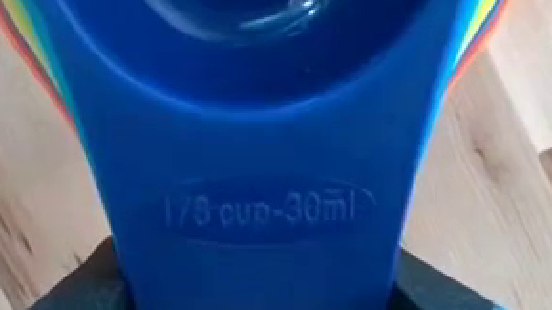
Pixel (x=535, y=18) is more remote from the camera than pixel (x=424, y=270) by 6.0 cm.
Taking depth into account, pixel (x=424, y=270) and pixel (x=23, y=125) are 10.2 cm apart.
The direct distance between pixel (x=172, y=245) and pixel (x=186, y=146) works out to 1.4 cm.
